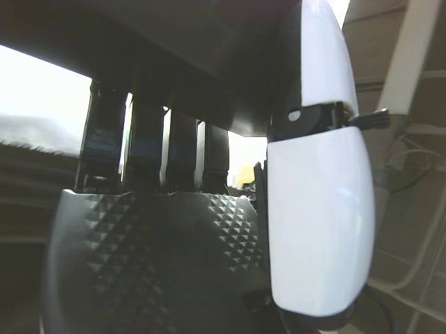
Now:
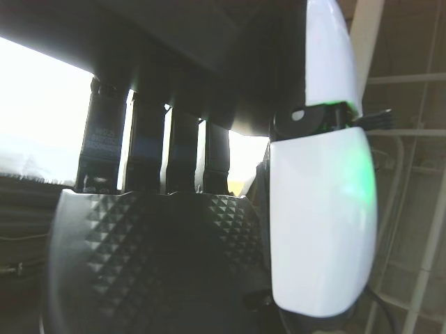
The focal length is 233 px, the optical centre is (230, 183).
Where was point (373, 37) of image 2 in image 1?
[428, 26]
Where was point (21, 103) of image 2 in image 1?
[87, 93]
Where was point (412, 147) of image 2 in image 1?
out of view
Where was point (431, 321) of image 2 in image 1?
out of view
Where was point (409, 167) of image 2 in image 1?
out of view
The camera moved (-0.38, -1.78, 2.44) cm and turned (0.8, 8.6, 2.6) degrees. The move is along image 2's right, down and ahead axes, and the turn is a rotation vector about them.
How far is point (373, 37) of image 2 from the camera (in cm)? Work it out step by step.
In image 1: (428, 26)
Lens distortion: too large to triangulate
Estimated depth ≈ 179.5 cm
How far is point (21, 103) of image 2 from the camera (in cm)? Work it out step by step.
In image 1: (87, 93)
Lens distortion: too large to triangulate
Estimated depth ≈ 28.6 cm
